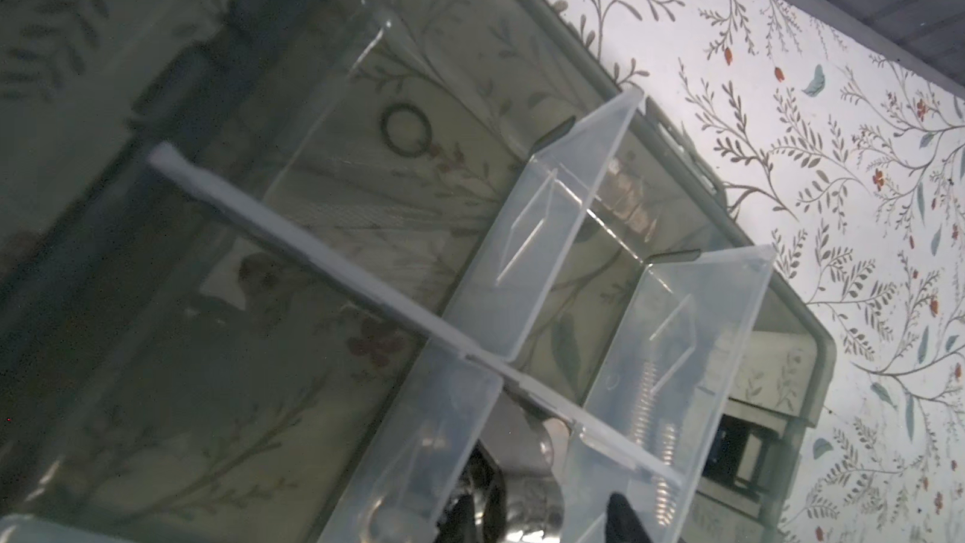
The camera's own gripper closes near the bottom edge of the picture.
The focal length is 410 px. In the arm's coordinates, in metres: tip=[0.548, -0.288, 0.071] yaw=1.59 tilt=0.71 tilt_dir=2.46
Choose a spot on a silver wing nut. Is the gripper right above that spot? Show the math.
Silver wing nut: pixel (531, 517)
Spot straight below the gripper: (516, 504)
Offset right in the picture ~ 0.004 m
Offset up in the picture ~ -0.003 m
Picture right, in the arm's axes = (cos(yaw), sin(yaw)) = (cos(1.59), sin(1.59)) = (-0.019, 1.000)
Picture up, in the arm's axes = (-sin(yaw), cos(yaw)) = (-1.000, -0.019)
Move = offset right * picture right + offset up * picture up = 0.004 * (-0.019, 1.000) + (-0.003) * (-1.000, -0.019) = (0.003, 0.004) m
New position = tip + move = (0.548, -0.288) + (0.003, 0.004) = (0.551, -0.284) m
Length of the move = sqrt(0.003**2 + 0.004**2) = 0.005 m
Lined up (within 0.02 m)? 0.005 < 0.02, so yes
